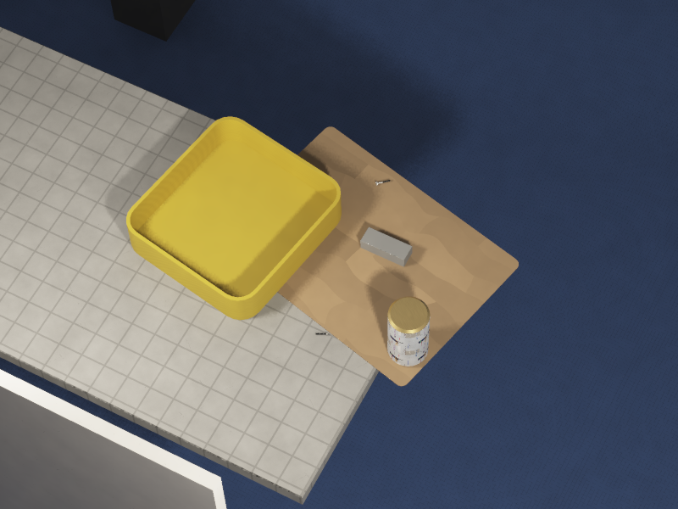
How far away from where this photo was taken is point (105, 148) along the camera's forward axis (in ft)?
10.49

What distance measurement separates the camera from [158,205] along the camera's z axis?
3126 millimetres

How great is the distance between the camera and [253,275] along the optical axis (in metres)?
3.06

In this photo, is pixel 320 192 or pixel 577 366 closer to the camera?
pixel 320 192

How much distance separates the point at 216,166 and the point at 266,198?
108 millimetres

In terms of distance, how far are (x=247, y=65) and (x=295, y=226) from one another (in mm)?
1401

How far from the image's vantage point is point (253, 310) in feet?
9.87

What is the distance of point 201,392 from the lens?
9.710 feet

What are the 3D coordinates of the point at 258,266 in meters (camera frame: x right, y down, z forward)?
(-0.133, 0.020, 3.069)

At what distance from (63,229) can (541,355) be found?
1316mm

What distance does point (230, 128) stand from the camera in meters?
3.16

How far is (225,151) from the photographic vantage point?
3185mm

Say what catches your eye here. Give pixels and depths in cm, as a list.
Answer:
- bin (235, 217): 311.8 cm

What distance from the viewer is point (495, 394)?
3988 millimetres

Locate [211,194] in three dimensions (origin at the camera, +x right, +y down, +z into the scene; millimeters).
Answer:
(-217, -102, 3141)

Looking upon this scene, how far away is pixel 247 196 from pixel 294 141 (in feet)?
3.94

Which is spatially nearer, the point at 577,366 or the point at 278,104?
the point at 577,366

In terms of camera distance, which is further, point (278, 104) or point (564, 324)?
point (278, 104)
